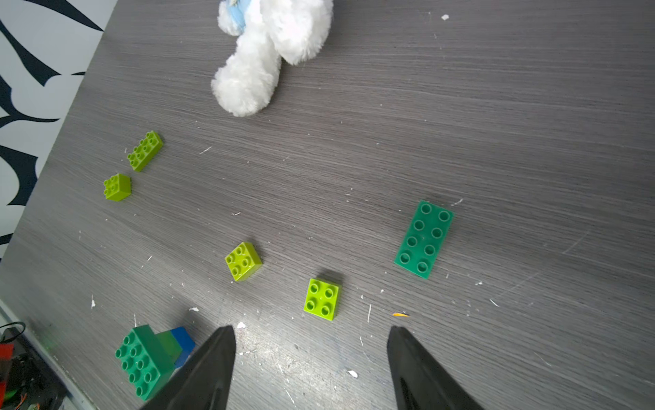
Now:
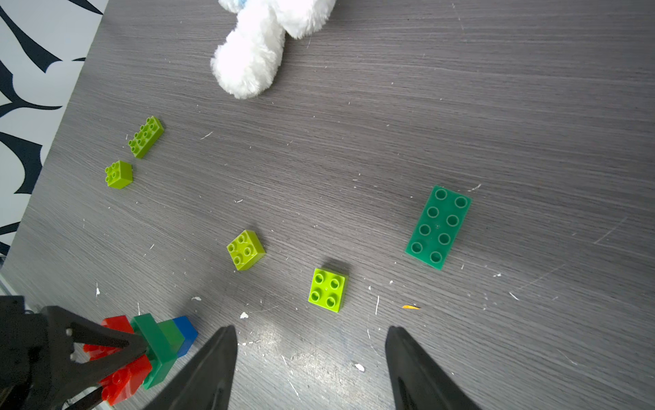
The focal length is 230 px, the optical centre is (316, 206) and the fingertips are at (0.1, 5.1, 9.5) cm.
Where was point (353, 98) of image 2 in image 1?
[346, 118]
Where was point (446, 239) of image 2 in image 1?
[432, 250]
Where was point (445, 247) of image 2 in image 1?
[430, 258]
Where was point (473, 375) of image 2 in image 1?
[459, 378]
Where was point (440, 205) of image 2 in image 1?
[425, 219]
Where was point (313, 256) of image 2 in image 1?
[308, 267]
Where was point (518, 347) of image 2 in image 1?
[499, 350]
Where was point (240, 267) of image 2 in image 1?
[237, 278]
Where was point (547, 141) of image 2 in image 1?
[520, 160]
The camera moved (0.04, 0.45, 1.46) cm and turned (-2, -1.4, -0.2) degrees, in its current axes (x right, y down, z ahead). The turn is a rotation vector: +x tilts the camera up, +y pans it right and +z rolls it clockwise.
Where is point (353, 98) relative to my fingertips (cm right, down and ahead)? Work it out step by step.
In image 1: (346, 118)
Lens distortion: small, but non-square pixels can throw off triangulation
Estimated depth ≈ 27.4 cm
Right of the camera ≈ 4.5 cm
Down from the camera ≈ -12.0 cm
From the fingertips = (right, down, depth) - fingertips = (4.5, -12.0, 27.4) - (0.1, 5.1, 9.5) = (4.4, -17.1, 17.9) cm
Between the fingers? no
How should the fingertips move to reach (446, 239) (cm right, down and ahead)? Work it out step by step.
In image 1: (432, 250)
Lens distortion: small
With the camera's turn undone = (432, 250) rotated by (2, 1.4, 0.2) degrees = (438, 243)
Disparity in x = 438 - 446 = -8 px, too small to triangulate
Estimated depth ≈ 19.5 cm
Right of the camera ≈ 11.1 cm
Down from the camera ≈ 2.6 cm
From the fingertips = (right, down, depth) - fingertips = (11.1, 2.6, 19.5) - (0.1, 5.1, 9.5) = (11.0, -2.5, 10.0) cm
Between the fingers? no
